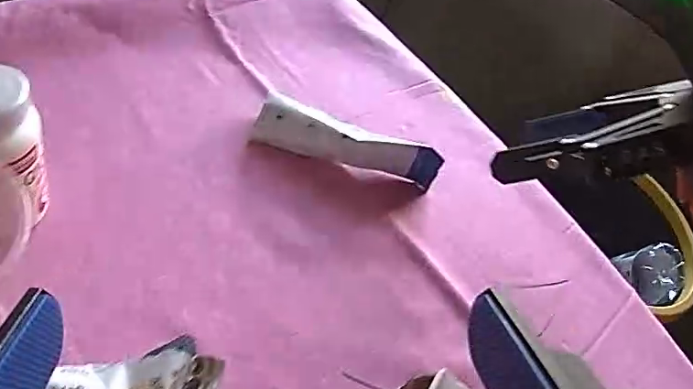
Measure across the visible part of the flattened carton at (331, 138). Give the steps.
Real size ≈ 12.4 cm
Opposite edges: (257, 115), (439, 171)
Size in the image = √((439 - 257)² + (171 - 115)²) = 190 px
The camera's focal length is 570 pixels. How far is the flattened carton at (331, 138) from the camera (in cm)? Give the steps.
Distance from the camera = focal length · real size / size in the image = 570 · 12.4 / 190 = 37.2 cm
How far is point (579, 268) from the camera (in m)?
0.347
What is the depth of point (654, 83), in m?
0.666
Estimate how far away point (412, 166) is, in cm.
35.5
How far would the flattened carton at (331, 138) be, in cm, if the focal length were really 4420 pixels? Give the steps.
Distance from the camera = focal length · real size / size in the image = 4420 · 12.4 / 190 = 288.5 cm
